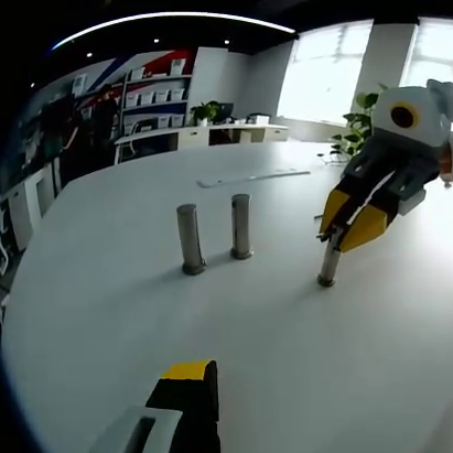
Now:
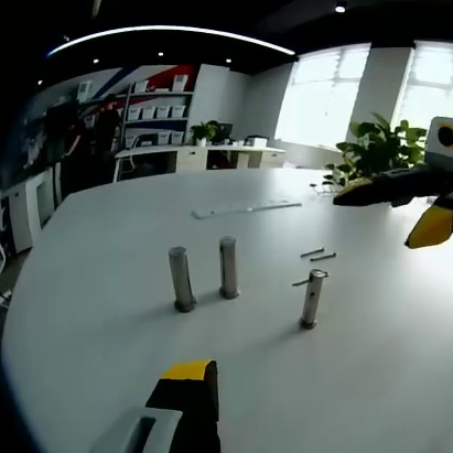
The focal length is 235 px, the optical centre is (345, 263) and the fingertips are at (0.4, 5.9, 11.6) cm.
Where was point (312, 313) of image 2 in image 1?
[332, 270]
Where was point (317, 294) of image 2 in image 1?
[338, 250]
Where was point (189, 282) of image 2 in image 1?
[198, 243]
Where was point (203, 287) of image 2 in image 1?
[212, 250]
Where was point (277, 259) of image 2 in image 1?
[289, 221]
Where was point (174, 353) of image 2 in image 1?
[182, 319]
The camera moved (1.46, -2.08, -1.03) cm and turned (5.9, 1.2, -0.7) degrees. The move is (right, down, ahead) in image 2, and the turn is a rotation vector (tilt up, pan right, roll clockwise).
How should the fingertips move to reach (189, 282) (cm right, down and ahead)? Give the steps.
Same point in image 1: (198, 243)
Lens distortion: too large to triangulate
Estimated depth ≈ 19.7 cm
Right of the camera ≈ -15.7 cm
Down from the camera ≈ 2.0 cm
From the fingertips = (right, down, depth) − fingertips = (-15.7, 2.0, 19.7) − (0.4, 5.9, 11.6) = (-16.1, -3.9, 8.1) cm
Would closing now pinch that exact spot? no
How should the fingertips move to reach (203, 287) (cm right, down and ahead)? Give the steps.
Same point in image 1: (212, 250)
Lens distortion: too large to triangulate
Estimated depth ≈ 23.9 cm
Right of the camera ≈ -16.7 cm
Down from the camera ≈ 2.8 cm
From the fingertips = (right, down, depth) − fingertips = (-16.7, 2.8, 23.9) − (0.4, 5.9, 11.6) = (-17.1, -3.1, 12.3) cm
Would closing now pinch that exact spot? no
